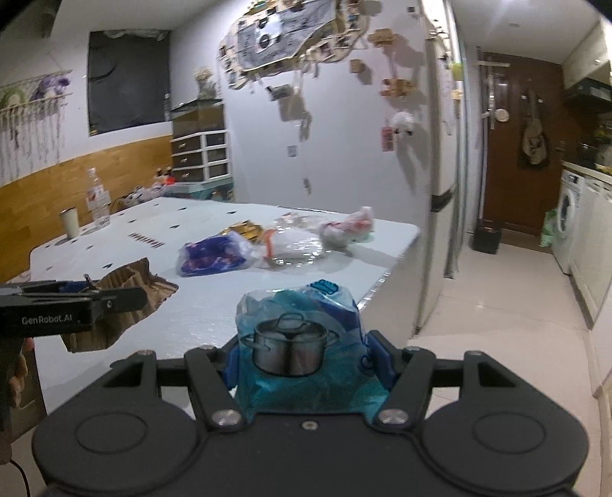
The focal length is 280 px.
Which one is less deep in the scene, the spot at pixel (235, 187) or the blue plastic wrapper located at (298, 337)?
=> It's the blue plastic wrapper located at (298, 337).
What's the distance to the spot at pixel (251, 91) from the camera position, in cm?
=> It's about 129.4cm away.
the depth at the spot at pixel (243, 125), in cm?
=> It's roughly 141.6cm from the lens.
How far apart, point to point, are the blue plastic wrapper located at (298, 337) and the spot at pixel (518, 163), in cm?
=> Straight line: 314.9cm.
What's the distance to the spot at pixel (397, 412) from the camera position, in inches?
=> 2.3in, roughly.
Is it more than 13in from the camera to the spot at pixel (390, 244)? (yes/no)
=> yes
